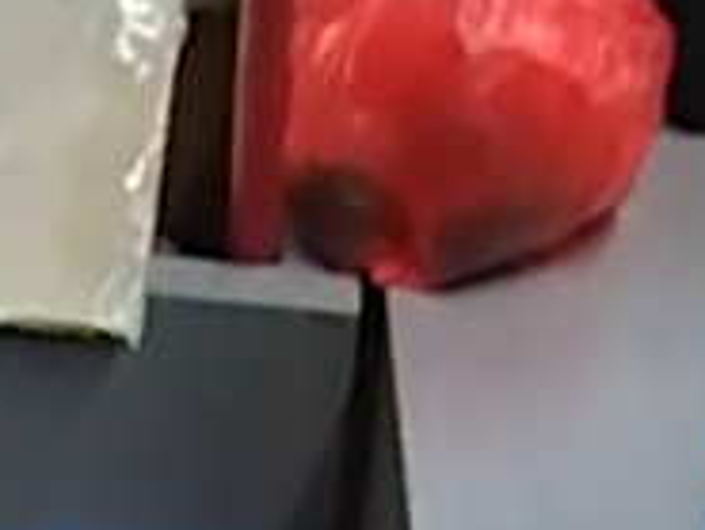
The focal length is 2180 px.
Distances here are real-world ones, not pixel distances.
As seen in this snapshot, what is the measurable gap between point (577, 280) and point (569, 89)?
3.33 inches

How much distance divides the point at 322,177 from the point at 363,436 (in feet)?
0.36

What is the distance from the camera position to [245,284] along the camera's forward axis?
2.955 feet

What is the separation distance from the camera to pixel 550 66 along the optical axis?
88.9cm

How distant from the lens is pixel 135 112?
1.02 m

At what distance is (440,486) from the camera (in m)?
0.84

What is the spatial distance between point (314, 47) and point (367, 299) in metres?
0.12

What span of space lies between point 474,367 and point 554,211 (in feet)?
0.29

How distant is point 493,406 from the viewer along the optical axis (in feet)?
2.84

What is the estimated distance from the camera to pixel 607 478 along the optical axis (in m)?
0.81

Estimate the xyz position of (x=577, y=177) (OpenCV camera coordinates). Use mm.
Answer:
(95, -37, 922)

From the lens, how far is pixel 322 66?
0.92m

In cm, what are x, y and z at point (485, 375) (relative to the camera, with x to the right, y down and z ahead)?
(5.4, 4.5, 88.0)

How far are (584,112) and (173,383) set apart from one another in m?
0.21

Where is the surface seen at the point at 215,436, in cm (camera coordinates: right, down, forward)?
(-5.8, 7.3, 92.4)

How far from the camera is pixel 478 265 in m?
0.96

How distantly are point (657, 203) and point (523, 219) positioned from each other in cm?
10.3

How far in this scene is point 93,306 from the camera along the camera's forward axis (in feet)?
2.80
